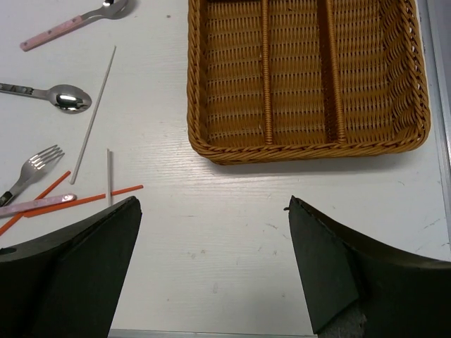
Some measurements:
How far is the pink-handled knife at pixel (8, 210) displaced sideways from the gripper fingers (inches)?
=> 12.7 inches to the left.
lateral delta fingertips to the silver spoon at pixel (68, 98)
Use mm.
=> 247 millimeters to the left.
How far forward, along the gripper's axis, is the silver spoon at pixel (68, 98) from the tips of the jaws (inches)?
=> 11.2 inches.
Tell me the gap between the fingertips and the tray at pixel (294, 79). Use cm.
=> 31.9 centimeters.
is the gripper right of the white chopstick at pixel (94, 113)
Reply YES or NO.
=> YES.
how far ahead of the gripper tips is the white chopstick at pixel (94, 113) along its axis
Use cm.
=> 26.5 centimeters.
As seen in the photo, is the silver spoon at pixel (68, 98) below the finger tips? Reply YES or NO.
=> NO.
